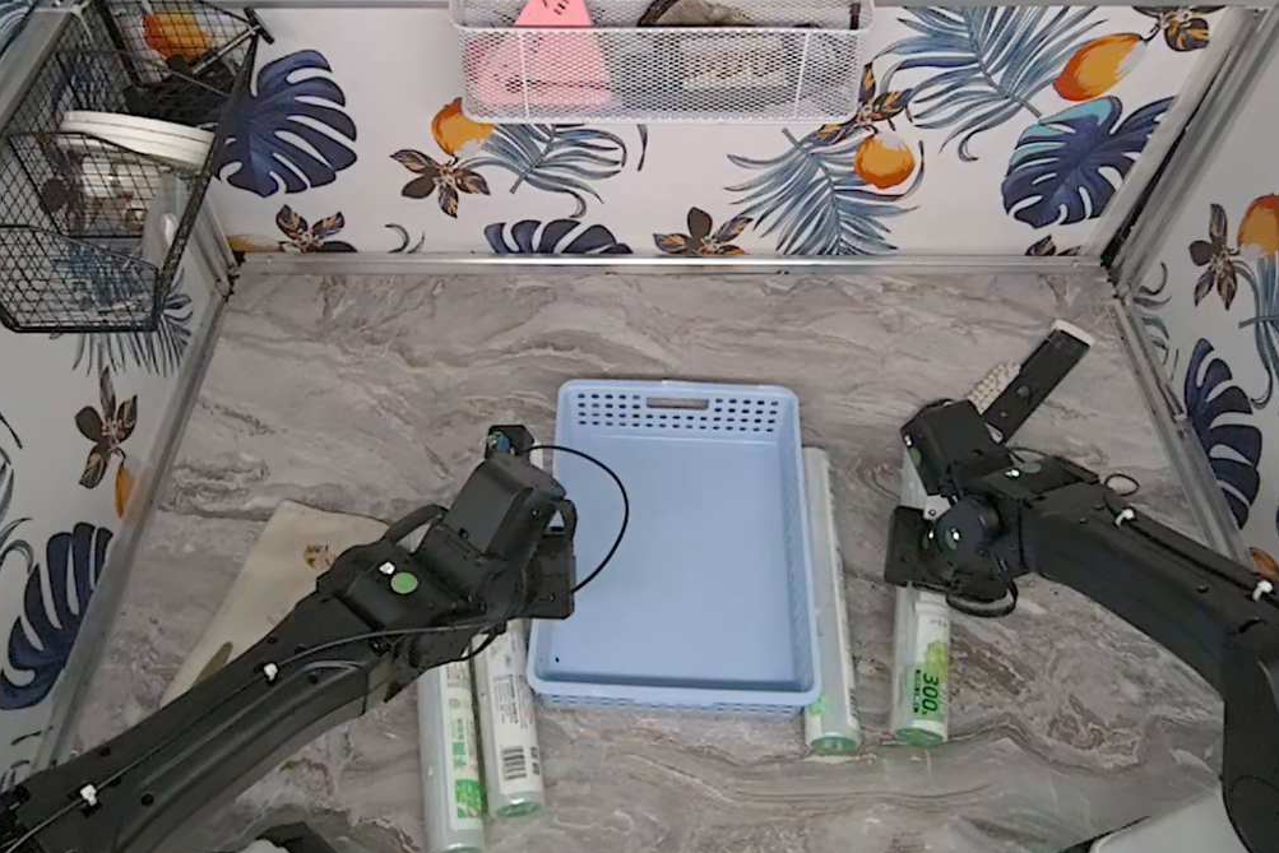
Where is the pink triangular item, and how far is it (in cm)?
(548, 59), 88.5 cm
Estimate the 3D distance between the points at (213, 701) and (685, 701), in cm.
46.0
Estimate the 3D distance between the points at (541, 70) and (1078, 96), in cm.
62.9
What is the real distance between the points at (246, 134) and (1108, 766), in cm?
112.1
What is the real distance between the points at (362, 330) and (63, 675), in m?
0.478
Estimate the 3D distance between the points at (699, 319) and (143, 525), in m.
0.677
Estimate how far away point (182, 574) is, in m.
0.977
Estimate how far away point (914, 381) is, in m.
1.124
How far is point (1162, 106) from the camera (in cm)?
110.6
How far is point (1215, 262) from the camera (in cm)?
109.8
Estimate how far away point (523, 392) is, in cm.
111.1
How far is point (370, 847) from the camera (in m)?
0.807
